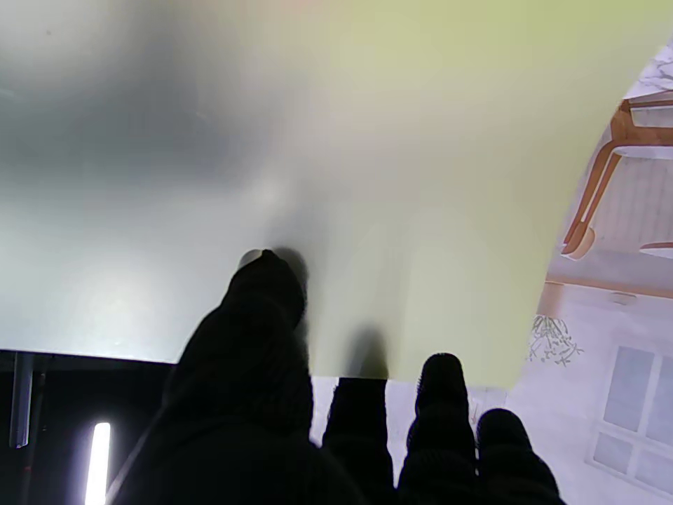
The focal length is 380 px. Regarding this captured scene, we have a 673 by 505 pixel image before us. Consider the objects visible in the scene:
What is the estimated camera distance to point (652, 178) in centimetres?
47.2

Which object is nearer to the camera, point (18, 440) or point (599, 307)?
point (599, 307)

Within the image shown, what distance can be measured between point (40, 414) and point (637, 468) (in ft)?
16.970

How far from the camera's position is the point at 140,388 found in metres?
4.646

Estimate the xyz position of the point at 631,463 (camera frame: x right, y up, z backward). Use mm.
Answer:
(339, -241, -417)

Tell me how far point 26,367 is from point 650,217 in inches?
52.75

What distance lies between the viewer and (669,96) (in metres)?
0.432

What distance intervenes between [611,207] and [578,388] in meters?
0.243

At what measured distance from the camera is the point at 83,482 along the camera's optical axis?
3141mm

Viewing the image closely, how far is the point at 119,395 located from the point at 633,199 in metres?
5.265

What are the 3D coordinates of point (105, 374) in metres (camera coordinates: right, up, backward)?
(-2.790, -1.473, -4.616)

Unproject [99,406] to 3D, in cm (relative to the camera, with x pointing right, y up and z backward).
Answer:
(-270.2, -176.1, -434.4)

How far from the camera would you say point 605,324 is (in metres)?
0.477

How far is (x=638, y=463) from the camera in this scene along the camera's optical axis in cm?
41.3

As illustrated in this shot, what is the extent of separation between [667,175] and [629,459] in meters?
0.343

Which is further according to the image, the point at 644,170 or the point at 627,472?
the point at 644,170

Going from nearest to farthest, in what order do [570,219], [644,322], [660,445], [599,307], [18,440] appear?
[660,445]
[644,322]
[599,307]
[570,219]
[18,440]

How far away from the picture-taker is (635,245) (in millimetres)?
477

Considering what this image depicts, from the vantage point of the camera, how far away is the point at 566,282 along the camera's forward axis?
1.726 feet

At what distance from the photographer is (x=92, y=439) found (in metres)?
3.418

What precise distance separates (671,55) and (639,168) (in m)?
0.244

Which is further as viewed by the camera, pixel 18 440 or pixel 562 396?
pixel 18 440

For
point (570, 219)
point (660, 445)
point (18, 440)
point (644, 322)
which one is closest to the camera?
point (660, 445)
